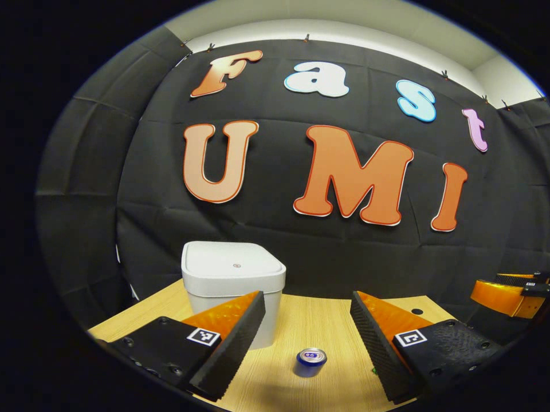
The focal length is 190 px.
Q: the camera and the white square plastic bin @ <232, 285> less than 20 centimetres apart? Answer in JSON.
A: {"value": false}
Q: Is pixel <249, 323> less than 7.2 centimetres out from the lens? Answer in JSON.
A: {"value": false}
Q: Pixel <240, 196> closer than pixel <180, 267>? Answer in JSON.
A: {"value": true}
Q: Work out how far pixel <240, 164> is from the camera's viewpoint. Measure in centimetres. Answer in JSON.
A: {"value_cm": 58.0}
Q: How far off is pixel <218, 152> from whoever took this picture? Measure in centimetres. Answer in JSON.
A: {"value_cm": 60.8}
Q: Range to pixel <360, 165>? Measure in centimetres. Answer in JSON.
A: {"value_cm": 49.8}
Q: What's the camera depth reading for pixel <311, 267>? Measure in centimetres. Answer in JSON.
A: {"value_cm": 60.8}
